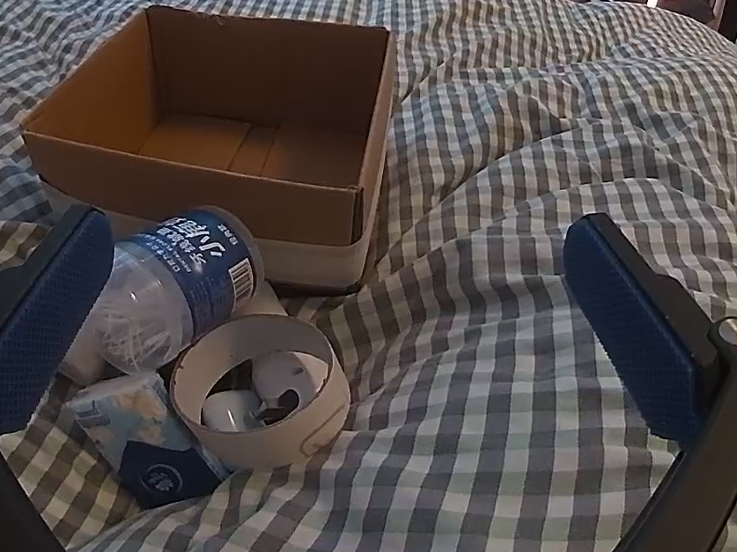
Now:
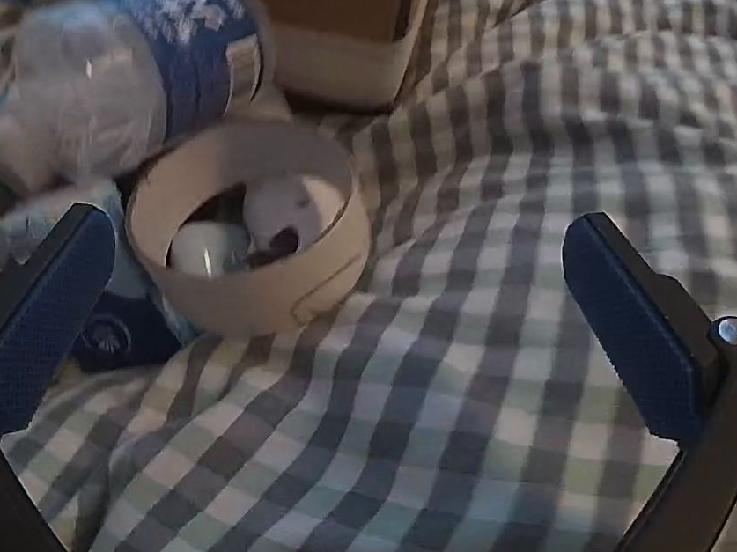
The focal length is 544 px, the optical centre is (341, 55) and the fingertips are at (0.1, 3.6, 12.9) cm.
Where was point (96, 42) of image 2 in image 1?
[133, 277]
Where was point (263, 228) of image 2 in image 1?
[270, 392]
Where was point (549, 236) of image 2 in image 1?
[478, 377]
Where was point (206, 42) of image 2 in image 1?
[214, 268]
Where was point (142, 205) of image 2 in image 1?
[179, 384]
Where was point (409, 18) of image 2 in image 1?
[363, 223]
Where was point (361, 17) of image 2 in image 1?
[324, 230]
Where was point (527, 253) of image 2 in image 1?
[462, 392]
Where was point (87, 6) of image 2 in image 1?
[119, 249]
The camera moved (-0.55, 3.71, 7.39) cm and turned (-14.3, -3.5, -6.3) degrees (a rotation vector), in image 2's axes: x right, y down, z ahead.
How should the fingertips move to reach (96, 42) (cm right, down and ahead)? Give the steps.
In image 1: (133, 277)
Lens distortion: too large to triangulate
Depth by eye ≈ 16.9 cm
Right of the camera ≈ -8.2 cm
Down from the camera ≈ -0.4 cm
From the fingertips = (right, down, depth) - fingertips = (-8.2, -0.4, 16.9) - (0.1, 3.6, 12.9) = (-8.3, -4.0, 4.0) cm
Between the fingers? no
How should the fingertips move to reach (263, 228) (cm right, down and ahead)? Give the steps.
In image 1: (270, 392)
Lens distortion: too large to triangulate
Depth by eye ≈ 20.6 cm
Right of the camera ≈ -3.1 cm
Down from the camera ≈ 6.9 cm
From the fingertips = (right, down, depth) - fingertips = (-3.1, 6.9, 20.6) - (0.1, 3.6, 12.9) = (-3.2, 3.3, 7.7) cm
Between the fingers? no
